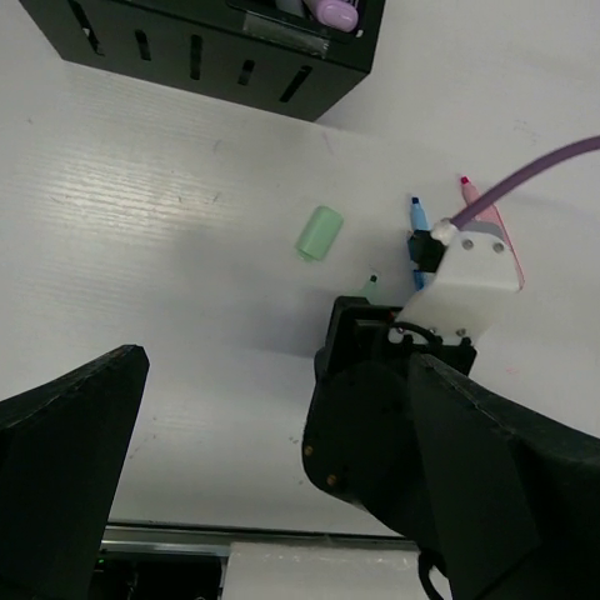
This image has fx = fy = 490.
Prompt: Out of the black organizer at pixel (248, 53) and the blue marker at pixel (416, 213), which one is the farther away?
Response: The blue marker.

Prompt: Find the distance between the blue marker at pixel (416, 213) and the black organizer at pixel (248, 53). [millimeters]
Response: Approx. 200 millimeters.

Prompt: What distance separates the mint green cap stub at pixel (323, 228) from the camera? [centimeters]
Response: Approx. 39.1 centimeters.

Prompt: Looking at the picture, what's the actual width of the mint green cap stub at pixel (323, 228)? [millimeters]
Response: Approx. 25 millimeters.

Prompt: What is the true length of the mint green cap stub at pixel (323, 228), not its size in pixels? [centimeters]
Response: Approx. 4.5 centimeters.

